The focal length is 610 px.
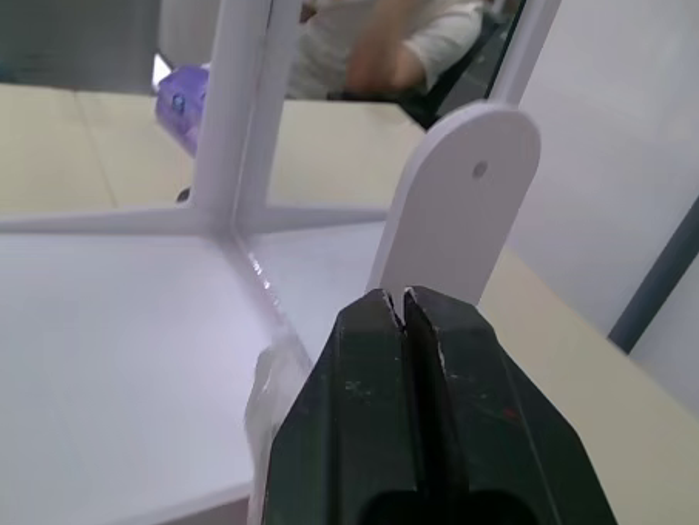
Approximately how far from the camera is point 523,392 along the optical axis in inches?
2.67

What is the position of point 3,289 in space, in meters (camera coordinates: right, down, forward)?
(-0.134, 0.010, 0.233)

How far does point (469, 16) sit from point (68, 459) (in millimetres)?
1129

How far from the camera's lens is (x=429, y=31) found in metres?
1.136

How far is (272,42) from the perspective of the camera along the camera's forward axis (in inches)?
10.00

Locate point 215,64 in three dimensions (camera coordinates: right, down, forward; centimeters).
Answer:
(-5.7, -8.5, 25.7)

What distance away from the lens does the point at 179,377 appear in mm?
220

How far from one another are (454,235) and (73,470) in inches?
5.15

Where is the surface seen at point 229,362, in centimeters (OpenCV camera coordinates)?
(-4.6, 3.8, 23.4)

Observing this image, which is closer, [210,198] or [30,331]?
[30,331]

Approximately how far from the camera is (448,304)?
0.082 metres

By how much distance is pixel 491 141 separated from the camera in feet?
0.426

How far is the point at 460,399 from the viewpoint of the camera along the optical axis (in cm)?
6.5

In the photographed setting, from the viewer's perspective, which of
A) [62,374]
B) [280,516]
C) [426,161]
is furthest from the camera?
[62,374]

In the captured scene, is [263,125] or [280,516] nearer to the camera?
[280,516]

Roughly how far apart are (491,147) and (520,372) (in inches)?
2.85

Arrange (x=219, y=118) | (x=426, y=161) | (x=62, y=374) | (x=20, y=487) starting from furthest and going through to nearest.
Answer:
(x=219, y=118) → (x=62, y=374) → (x=20, y=487) → (x=426, y=161)

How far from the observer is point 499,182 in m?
0.139

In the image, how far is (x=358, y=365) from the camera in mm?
70

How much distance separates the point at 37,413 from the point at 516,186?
6.36 inches

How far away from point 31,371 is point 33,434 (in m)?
0.028

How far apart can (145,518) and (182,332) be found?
0.281 ft

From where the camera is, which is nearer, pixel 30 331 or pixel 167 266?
pixel 30 331
